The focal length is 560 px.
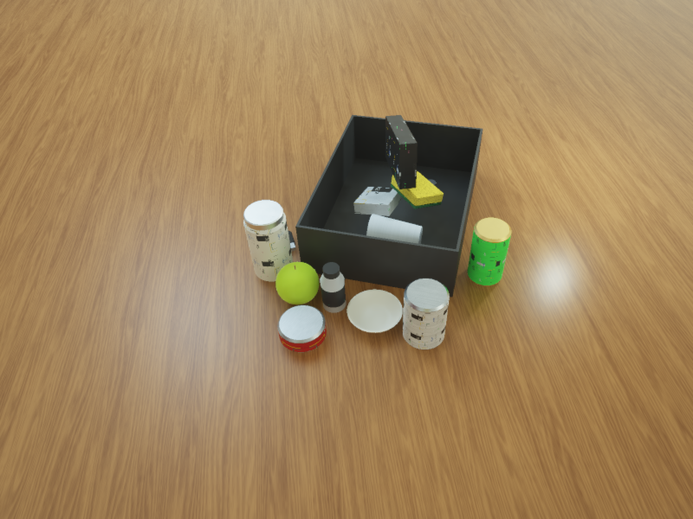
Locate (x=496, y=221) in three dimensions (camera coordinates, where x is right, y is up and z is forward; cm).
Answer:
(27.3, 6.8, 101.9)

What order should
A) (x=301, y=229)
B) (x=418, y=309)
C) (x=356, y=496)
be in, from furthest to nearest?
(x=301, y=229)
(x=418, y=309)
(x=356, y=496)

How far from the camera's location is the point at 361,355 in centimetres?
97.3

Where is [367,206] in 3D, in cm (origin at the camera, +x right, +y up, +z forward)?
(4.3, 10.8, 113.7)

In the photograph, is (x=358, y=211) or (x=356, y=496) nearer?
(x=356, y=496)

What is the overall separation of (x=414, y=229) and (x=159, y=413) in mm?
566

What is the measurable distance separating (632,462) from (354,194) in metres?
0.758

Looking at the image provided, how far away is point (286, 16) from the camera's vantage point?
2031 millimetres

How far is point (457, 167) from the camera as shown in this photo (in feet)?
4.342

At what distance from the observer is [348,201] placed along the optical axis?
1.266 meters

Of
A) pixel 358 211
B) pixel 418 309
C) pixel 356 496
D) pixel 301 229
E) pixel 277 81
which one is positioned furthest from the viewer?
pixel 277 81

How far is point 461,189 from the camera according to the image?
1.280 meters

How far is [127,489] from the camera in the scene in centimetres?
82.6

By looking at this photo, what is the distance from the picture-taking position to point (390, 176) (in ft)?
4.355

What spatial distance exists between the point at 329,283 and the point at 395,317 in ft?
0.444

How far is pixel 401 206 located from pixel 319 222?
20.0 cm

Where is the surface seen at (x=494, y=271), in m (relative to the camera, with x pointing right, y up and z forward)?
(0.274, -0.022, 1.040)

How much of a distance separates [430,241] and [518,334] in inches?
10.76

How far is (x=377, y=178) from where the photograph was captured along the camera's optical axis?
1323mm

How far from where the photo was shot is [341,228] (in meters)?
1.204

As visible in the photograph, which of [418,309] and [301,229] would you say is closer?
[418,309]

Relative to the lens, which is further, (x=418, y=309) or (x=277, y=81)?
(x=277, y=81)

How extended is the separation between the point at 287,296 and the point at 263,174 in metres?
0.446
